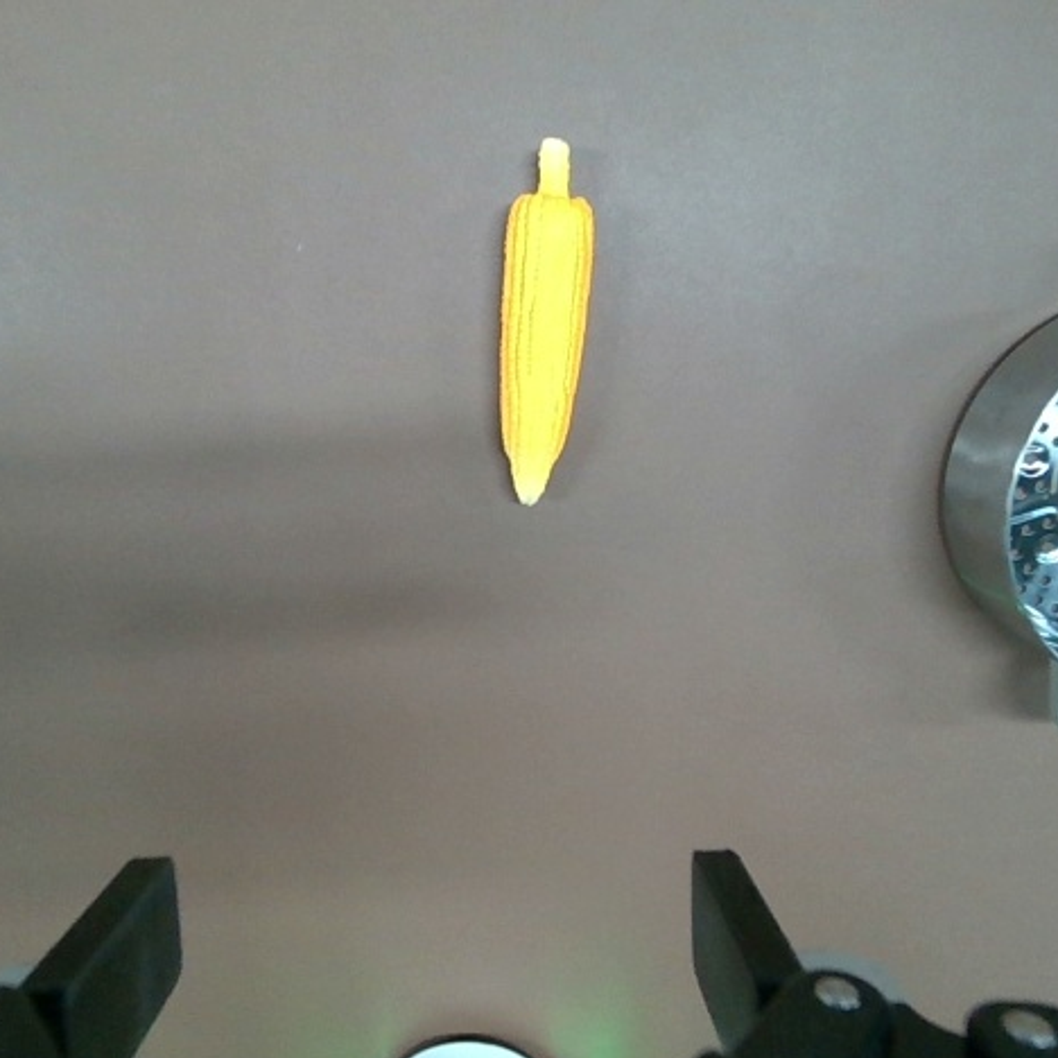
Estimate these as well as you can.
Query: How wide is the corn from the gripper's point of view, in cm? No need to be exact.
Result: 5 cm
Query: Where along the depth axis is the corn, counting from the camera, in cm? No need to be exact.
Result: 48 cm
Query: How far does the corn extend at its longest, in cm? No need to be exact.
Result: 21 cm
